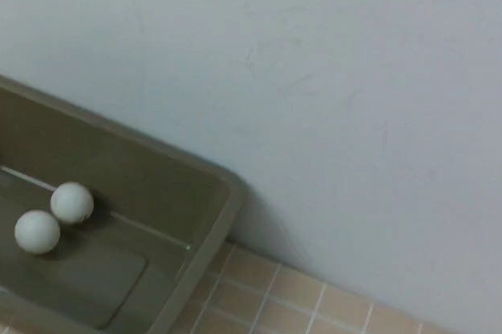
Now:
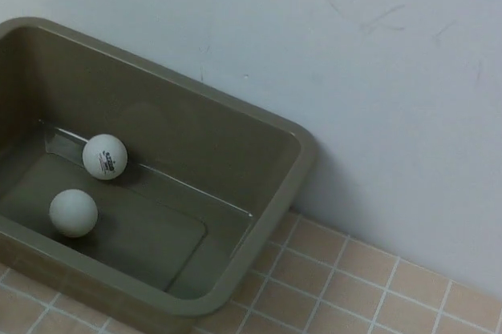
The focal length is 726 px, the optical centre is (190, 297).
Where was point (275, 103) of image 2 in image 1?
[207, 145]
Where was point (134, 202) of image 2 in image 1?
[79, 237]
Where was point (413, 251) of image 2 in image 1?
[338, 276]
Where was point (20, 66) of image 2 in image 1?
out of view
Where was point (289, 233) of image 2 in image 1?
[225, 262]
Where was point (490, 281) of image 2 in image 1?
[407, 302]
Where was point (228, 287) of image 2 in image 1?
[166, 320]
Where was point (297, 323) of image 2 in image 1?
out of view
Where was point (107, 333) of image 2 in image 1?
out of view
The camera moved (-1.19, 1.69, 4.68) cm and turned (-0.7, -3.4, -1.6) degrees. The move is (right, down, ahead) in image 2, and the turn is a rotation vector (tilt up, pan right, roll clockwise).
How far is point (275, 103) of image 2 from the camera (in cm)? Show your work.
Same point in image 1: (207, 145)
Lens distortion: small
Corrected for the turn = (207, 145) rotated by (0.7, 3.4, 1.6) degrees = (255, 136)
Disparity in y = 136 - 103 = 33 px
Pixels from centre = 136 - 297 = -161 px
Depth = (focal length * move down - pixels from centre * move ahead) / disparity = (726 * 1.69 - (-161) * 4.68) / 33 = (1226.94 - (-753.48)) / 33 = 1980.42 / 33 = 60.0 cm
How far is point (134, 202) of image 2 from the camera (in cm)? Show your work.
Same point in image 1: (79, 237)
Lens distortion: small
Corrected for the turn = (79, 237) rotated by (0.7, 3.4, 1.6) degrees = (124, 226)
Disparity in y = 226 - 202 = 24 px
Pixels from centre = 226 - 297 = -71 px
Depth = (focal length * move down - pixels from centre * move ahead) / disparity = (726 * 1.69 - (-71) * 4.68) / 24 = (1226.94 - (-332.28)) / 24 = 1559.22 / 24 = 65.0 cm
